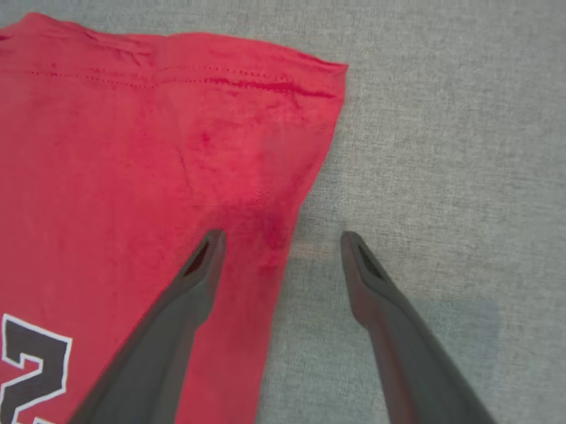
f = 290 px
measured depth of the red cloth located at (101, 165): 13 cm
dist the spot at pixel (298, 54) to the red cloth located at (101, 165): 10 cm
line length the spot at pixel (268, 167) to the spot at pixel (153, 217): 6 cm
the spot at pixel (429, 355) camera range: 6 cm
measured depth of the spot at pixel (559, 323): 12 cm
